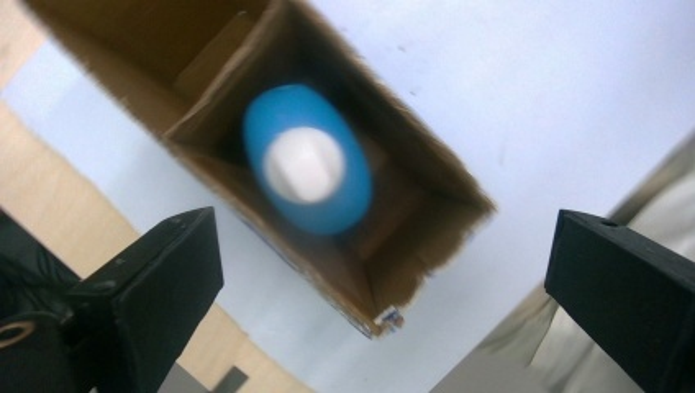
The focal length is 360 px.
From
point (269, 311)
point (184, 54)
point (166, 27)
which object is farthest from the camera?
point (269, 311)

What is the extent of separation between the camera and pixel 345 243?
12.92 inches

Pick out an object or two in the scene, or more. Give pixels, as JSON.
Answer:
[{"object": "bottle", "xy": [307, 176]}, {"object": "box", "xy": [415, 167]}]

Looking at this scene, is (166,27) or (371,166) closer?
(166,27)

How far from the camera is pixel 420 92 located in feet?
1.110

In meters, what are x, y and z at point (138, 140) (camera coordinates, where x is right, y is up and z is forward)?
(-0.201, 0.055, 0.339)

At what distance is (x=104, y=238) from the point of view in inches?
13.66

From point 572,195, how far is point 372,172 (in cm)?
19.8

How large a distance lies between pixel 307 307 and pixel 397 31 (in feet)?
0.918

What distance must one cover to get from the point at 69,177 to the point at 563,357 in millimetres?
569

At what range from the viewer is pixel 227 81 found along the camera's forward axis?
0.205 m

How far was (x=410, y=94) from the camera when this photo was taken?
1.110 ft

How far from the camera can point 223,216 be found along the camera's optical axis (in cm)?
34.6

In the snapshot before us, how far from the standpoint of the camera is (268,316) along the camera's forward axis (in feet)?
1.160

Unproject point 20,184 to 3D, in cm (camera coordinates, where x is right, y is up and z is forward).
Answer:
(-31.7, 1.2, 34.2)

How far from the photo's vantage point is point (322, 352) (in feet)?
1.170

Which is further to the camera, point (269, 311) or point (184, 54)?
point (269, 311)

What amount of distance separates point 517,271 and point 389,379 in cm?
16.8
